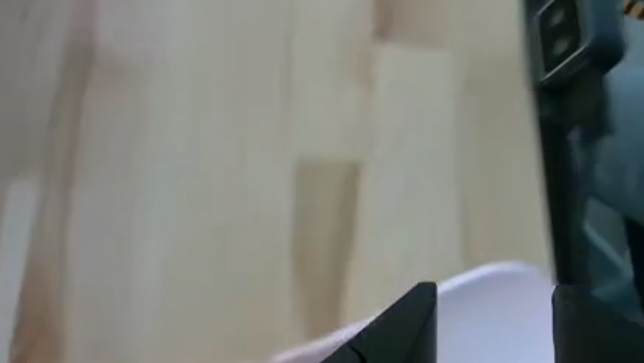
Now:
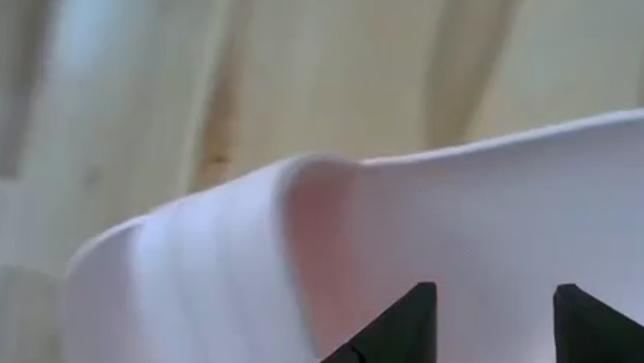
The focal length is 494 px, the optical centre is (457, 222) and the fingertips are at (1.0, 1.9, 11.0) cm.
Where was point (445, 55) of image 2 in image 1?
[305, 250]
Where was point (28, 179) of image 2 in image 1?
out of view
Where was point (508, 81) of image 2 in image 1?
[365, 265]
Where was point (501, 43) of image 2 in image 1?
[353, 233]
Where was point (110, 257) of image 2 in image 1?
out of view
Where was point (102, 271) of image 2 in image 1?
out of view
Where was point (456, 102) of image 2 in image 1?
[323, 292]
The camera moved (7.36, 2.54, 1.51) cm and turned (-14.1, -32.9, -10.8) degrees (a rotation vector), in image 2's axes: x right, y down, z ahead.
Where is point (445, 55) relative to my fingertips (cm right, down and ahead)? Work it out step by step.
Same point in image 1: (305, 250)
Lens distortion: small
Without the rotation = (305, 250) rotated by (14.1, 32.9, 10.8) degrees = (606, 123)
Disparity in x = 606 - 445 = 161 px
Pixels from centre = 606 - 457 = 149 px
Depth = (focal length * move right - pixels from centre * move ahead) / disparity = (494 * 7.36 - 149 * 1.51) / 161 = (3635.84 - 224.99) / 161 = 3410.85 / 161 = 21.2 cm
Right of the camera = (x - centre x) * depth / focal length = (445 - 457) * 21.2 / 494 = -0.5 cm
Down from the camera = (y - centre y) * depth / focal length = (55 - 222) * 21.2 / 494 = -7.2 cm
Offset = (right, down, depth) - fingertips = (-0.5, -7.2, 21.2) - (1.0, 1.9, 11.0) = (-1.5, -9.1, 10.2) cm
Between the fingers? no
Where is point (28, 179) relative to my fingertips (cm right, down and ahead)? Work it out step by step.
Same point in image 1: out of view, so can't triangulate
Estimated depth: about 24.2 cm
Right of the camera: about -21.3 cm
Down from the camera: about -2.1 cm
Offset = (right, down, depth) - fingertips = (-21.3, -2.1, 24.2) - (1.0, 1.9, 11.0) = (-22.3, -4.0, 13.2) cm
Between the fingers? no
